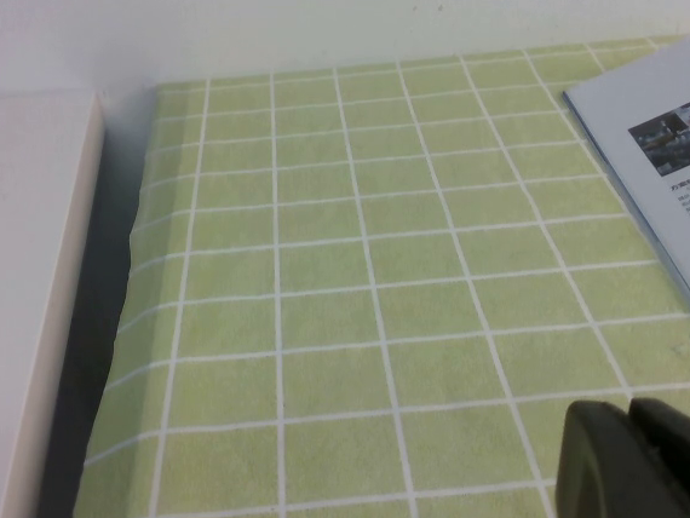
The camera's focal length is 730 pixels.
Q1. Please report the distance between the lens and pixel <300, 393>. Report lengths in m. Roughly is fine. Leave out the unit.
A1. 0.34

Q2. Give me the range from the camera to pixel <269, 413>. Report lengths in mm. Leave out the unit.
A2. 332

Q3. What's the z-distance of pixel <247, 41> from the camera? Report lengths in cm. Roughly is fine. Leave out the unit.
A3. 59

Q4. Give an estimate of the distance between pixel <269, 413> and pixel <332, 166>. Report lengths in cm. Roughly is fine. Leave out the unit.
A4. 21

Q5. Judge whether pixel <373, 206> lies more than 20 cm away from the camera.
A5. yes

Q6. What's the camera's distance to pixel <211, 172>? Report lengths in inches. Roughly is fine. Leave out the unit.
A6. 19

